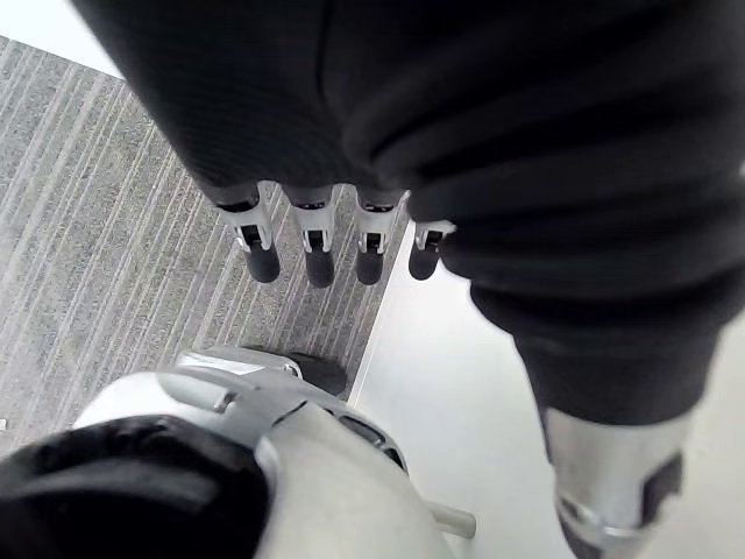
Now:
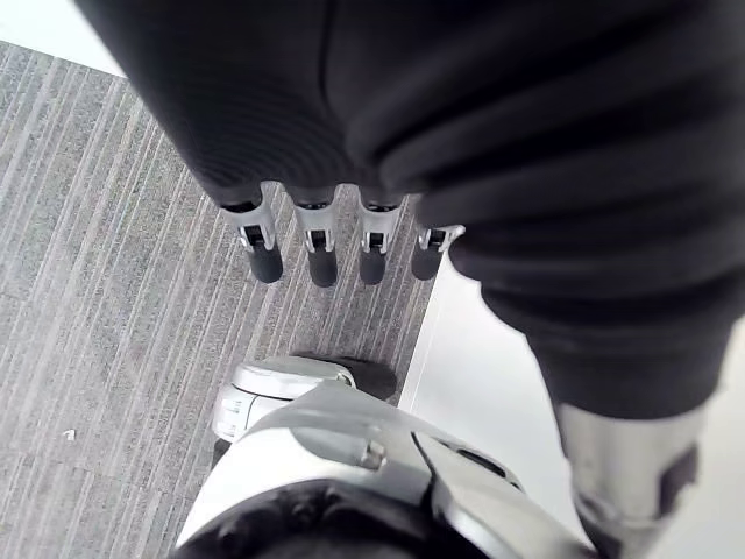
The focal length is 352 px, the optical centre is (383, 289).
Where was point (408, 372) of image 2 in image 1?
[358, 369]
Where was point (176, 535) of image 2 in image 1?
hidden
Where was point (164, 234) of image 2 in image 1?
[112, 221]
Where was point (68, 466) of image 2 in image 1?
out of view
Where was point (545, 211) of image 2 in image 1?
on the gripper
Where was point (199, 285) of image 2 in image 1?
[146, 274]
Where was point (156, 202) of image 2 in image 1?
[106, 188]
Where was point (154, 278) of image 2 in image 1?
[99, 266]
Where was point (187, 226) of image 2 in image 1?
[137, 214]
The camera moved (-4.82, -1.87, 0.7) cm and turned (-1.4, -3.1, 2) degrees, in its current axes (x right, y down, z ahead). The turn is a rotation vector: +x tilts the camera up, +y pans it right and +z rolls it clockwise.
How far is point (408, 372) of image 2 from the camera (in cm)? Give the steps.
In image 1: (358, 369)
Lens distortion: small
Corrected for the turn = (358, 369) rotated by (1.4, 3.1, -2) degrees = (380, 360)
Parallax in x = 380 - 408 = -28 px
Pixels from centre = 380 - 383 = -3 px
Depth = (focal length * move right - pixels from centre * move ahead) / parallax = (352 * (-4.82) - (-3) * 0.7) / (-28) = (-1696.64 - (-2.1)) / (-28) = -1694.54 / (-28) = 60.5 cm
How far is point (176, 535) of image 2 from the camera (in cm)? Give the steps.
In image 1: hidden, so can't triangulate
Estimated depth: about 55.8 cm
